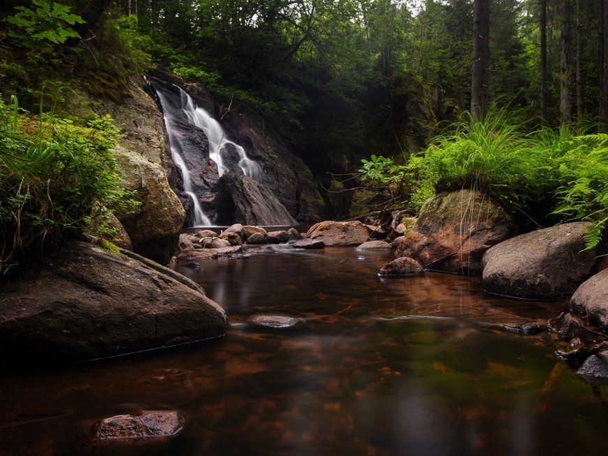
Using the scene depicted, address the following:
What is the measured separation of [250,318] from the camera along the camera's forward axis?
3.69 meters

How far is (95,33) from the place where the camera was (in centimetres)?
824

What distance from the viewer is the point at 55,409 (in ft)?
6.85

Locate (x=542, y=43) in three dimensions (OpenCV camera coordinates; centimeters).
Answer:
(854, -660, 1359)

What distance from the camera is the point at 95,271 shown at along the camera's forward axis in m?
2.88

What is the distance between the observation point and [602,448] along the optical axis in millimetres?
1522

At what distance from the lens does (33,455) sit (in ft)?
5.68

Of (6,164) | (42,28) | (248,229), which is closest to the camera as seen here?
(6,164)

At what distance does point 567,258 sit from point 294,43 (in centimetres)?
1901

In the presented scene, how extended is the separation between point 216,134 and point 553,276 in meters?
15.3

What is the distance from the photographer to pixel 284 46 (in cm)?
1976

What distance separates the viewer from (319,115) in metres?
22.0

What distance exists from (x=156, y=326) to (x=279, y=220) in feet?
44.6

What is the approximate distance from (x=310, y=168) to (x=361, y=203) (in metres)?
7.37

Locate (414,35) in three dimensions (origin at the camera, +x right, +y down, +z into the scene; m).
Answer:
(6.41, -11.02, 22.69)

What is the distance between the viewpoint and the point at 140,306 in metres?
2.88

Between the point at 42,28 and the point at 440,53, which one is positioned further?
the point at 440,53

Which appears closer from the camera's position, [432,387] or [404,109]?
[432,387]

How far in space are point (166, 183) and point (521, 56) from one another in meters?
21.0

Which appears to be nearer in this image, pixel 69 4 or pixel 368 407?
pixel 368 407

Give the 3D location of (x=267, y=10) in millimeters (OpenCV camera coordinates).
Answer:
(-1518, -9659, 18395)

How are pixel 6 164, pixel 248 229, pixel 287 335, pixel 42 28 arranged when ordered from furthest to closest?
pixel 248 229, pixel 42 28, pixel 287 335, pixel 6 164

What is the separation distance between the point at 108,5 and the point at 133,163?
520 cm
